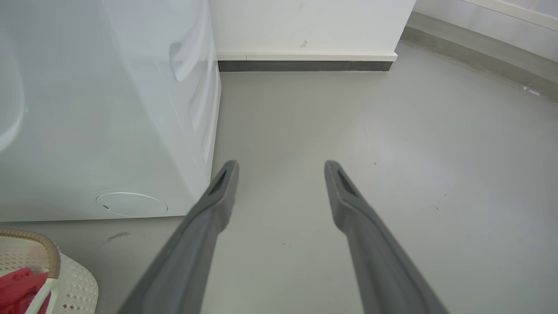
**Question:** In this photo, does the cream basket at pixel [66, 275] lie less than 100mm from the point the shot was taken from?
**Answer:** Nope

**Question:** How far into the scene is the white washing machine at pixel [109, 109], counting from the camera in millimeters? Answer in a sentence.
**Answer:** The z-distance from the camera to the white washing machine at pixel [109, 109] is 220mm.

**Question:** Compare the depth of the dark skirting at pixel [305, 65] and point [116, 86]; which is closer to the camera? Answer in a sentence.
**Answer:** Weighing the dark skirting at pixel [305, 65] against point [116, 86] for camera distance, the nearer is point [116, 86].

**Question:** How far from the camera would you say point [230, 231] is in millimeters? Answer in a sentence.
**Answer:** Measured from the camera, point [230, 231] is 458mm away.

**Question:** Which of these two is further from the camera: point [104, 290], point [300, 121]? Answer in a sentence.
**Answer:** Between point [300, 121] and point [104, 290], the one that lies farther from the camera is point [300, 121].

**Question:** Which is nearer to the camera, would you say: point [328, 258] or point [49, 11]? Answer in a sentence.
**Answer:** Of point [49, 11] and point [328, 258], the one nearer the lens is point [49, 11].

